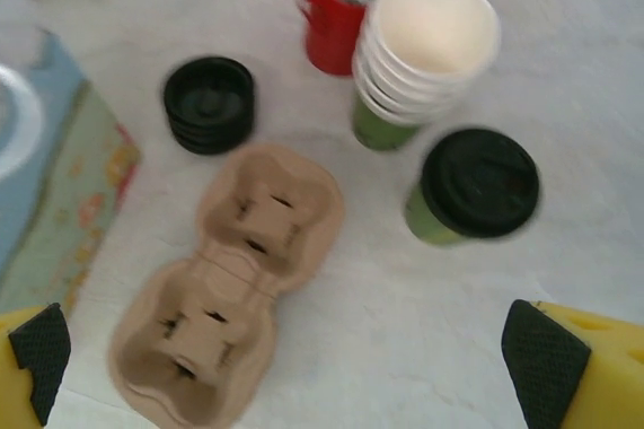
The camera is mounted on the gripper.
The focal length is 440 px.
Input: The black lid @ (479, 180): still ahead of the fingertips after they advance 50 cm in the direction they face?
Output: nope
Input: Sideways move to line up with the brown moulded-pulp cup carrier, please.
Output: Roughly 6.7 cm to the left for the brown moulded-pulp cup carrier.
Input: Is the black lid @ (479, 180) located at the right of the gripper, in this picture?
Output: yep
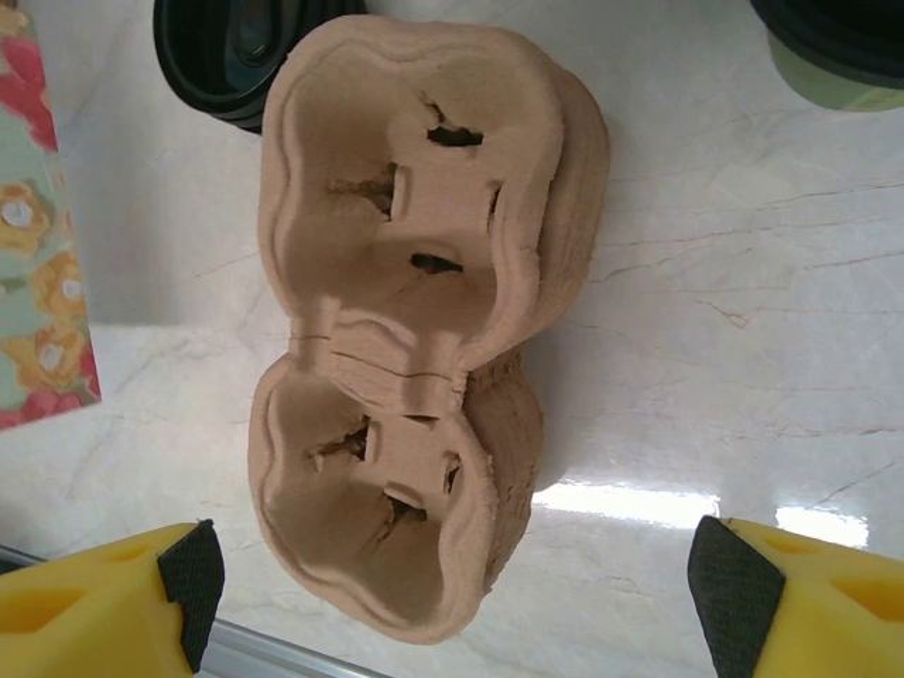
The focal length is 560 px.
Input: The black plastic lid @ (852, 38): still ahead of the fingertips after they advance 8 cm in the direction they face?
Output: nope
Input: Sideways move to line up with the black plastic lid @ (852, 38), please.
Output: Roughly 7.7 cm to the right for the black plastic lid @ (852, 38).
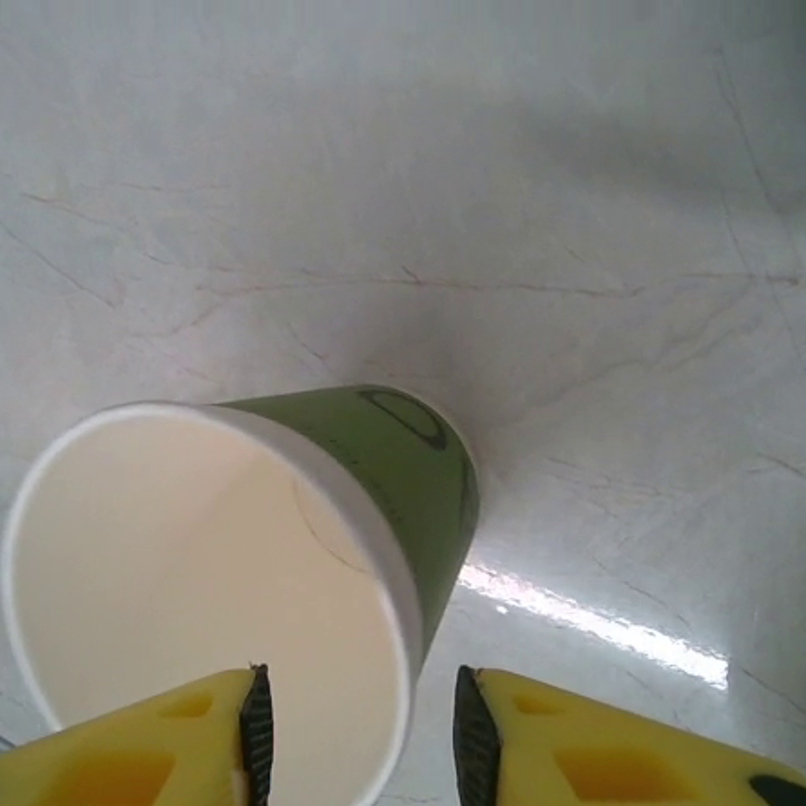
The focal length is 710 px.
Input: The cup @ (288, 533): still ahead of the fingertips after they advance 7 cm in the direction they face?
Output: yep
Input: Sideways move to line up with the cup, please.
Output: Roughly 2.1 cm to the left for the cup.
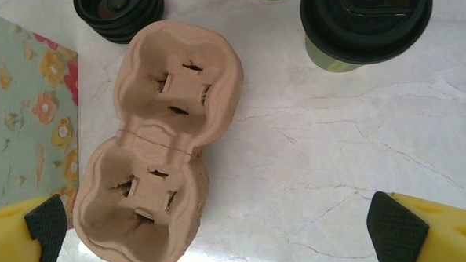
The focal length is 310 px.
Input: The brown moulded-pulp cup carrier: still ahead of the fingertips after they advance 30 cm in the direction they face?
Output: nope
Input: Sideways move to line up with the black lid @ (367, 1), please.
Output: Roughly 10.6 cm to the right for the black lid @ (367, 1).
